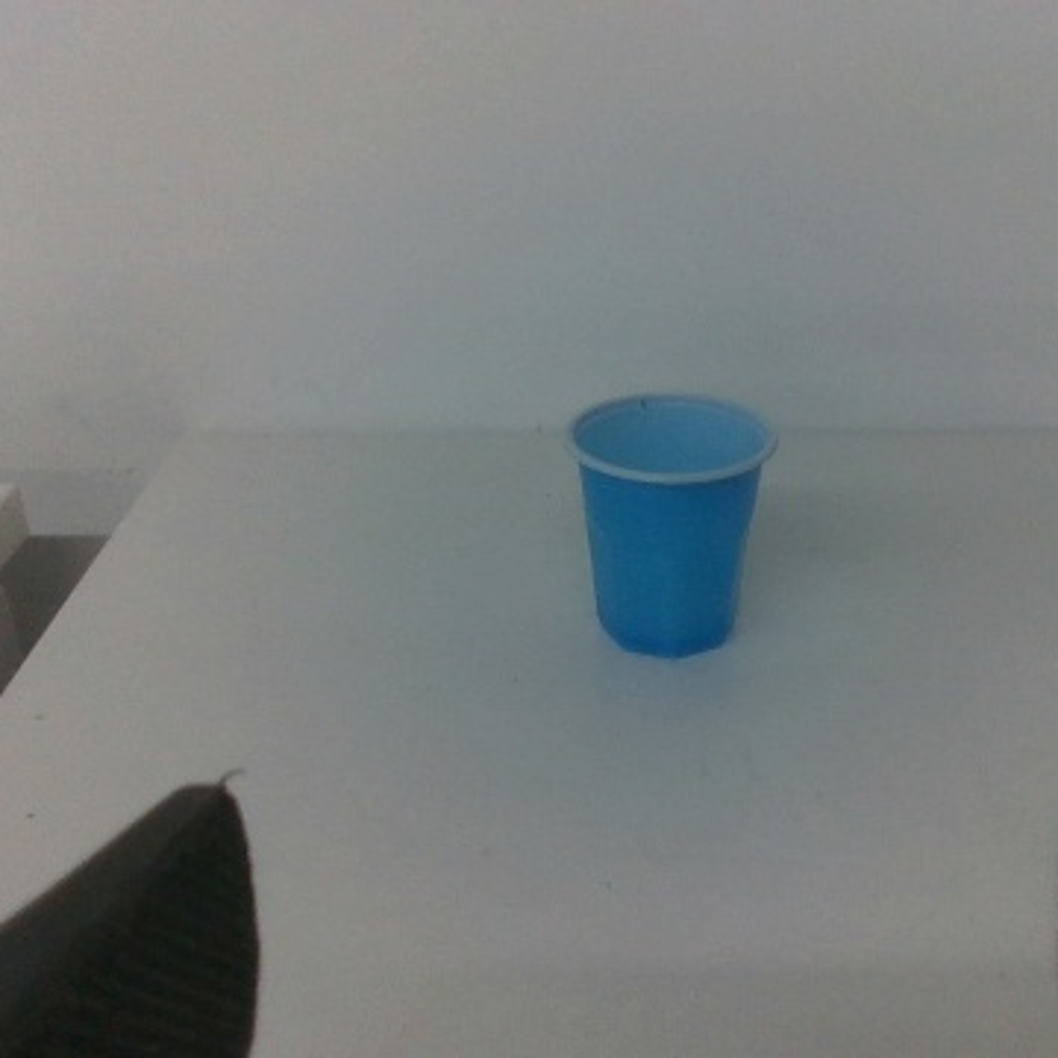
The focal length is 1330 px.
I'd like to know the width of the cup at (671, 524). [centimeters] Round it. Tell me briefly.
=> The cup at (671, 524) has a width of 5 cm.
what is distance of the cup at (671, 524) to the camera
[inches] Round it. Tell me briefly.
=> The camera is separated from the cup at (671, 524) by 17 in.
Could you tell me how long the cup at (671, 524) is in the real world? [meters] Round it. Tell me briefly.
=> Tip to tip, the cup at (671, 524) measures about 0.09 m.
